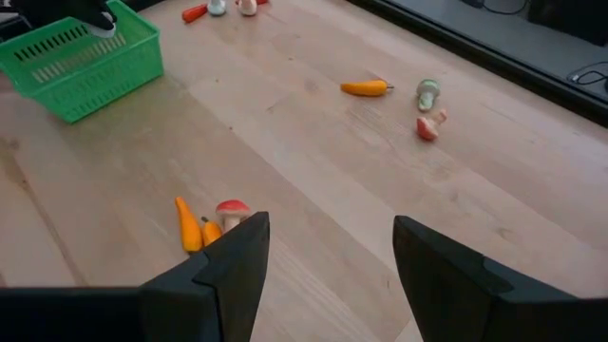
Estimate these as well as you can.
Relative to the camera, is the surface at (x=442, y=304) farther off than the surface at (x=161, y=79)? Answer: no
depth from camera for the surface at (x=103, y=50)
Use millimeters. A rough figure will do. Number only. Answer: 412
Compare the depth of the surface at (x=204, y=187) and the surface at (x=205, y=270). Which is farther? Answer: surface at (x=204, y=187)
How far is the surface at (x=442, y=304) located from the surface at (x=103, y=50)? Use millimeters. A rough figure will do. Number only. Answer: 498
Find out if the surface at (x=396, y=104) is farther than 700 mm from the camera Answer: no
Can you tell how far the surface at (x=332, y=118) is from the camera? Use millimeters. A rough figure will do. Number only. Answer: 353
What's the as-the-crow-flies distance from the surface at (x=205, y=270) to the surface at (x=332, y=118)? Use millimeters. A rough figure will do. Number only. Answer: 305
